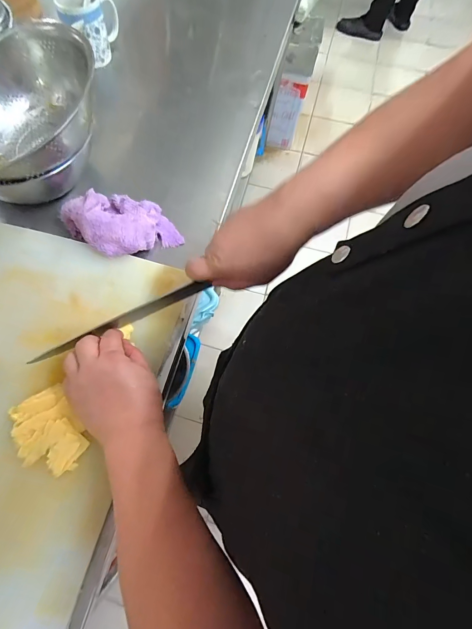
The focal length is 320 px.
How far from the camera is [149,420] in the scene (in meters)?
0.305

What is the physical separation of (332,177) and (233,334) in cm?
103.7

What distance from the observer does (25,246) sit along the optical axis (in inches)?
17.45

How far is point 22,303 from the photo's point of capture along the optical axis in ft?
1.286

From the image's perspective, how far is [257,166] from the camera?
1.689 m

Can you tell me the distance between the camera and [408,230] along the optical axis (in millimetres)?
205

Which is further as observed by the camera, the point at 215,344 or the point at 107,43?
the point at 215,344

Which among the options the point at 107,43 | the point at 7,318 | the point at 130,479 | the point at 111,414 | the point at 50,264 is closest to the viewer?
the point at 130,479

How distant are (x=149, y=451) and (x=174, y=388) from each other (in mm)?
579

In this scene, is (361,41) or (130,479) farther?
(361,41)

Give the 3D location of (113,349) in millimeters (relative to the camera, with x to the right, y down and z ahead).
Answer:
(-130, 38, 320)

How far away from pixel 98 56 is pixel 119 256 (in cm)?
47.0

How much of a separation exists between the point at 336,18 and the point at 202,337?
215.0cm

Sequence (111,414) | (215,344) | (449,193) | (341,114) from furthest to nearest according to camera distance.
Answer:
1. (341,114)
2. (215,344)
3. (111,414)
4. (449,193)

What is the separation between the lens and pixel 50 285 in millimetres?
407

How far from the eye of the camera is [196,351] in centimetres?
92.4

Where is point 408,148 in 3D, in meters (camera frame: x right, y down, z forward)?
(0.135, -0.132, 0.293)

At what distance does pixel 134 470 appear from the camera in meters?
0.274

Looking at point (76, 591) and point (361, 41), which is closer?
point (76, 591)

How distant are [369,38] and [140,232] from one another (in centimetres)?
257.3

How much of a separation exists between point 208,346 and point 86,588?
1012mm

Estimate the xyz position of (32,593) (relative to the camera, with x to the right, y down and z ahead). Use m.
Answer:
(-0.204, 0.280, 0.283)

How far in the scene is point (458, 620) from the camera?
0.129m
